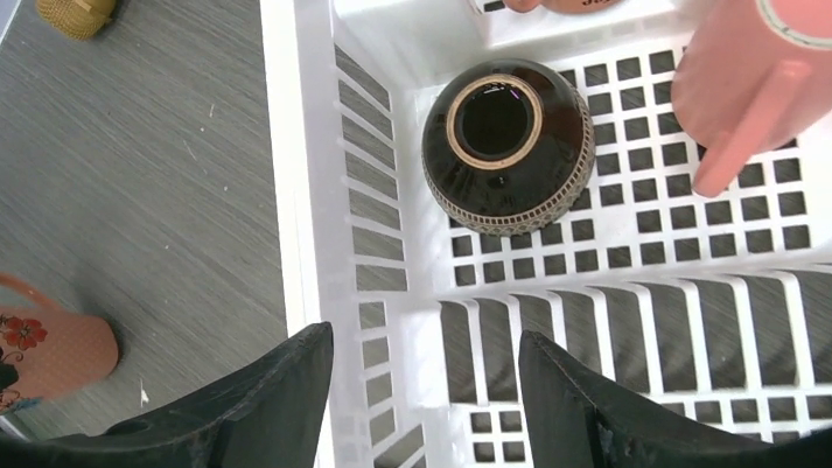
<question>In a per-half count of items, which half's total, left or right, does the dish rack at (733,300) not add to?</question>
<answer>left</answer>
<question>If someone looks at this photo as it is, which side, right or left, should they search for the dish rack at (733,300)?</question>
<answer>right</answer>
